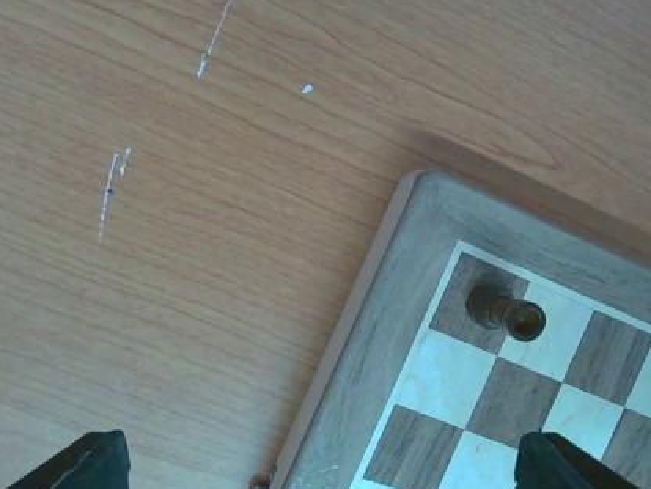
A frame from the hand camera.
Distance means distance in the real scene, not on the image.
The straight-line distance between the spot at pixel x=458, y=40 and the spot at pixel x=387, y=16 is 0.030 m.
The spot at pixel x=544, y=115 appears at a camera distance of 0.252 m.
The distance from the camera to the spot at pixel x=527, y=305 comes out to 0.199 m.
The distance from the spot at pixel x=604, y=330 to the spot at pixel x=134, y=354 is 0.181 m.
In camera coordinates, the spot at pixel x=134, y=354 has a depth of 0.233 m.
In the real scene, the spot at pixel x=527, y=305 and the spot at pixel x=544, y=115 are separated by 0.094 m, point to point.
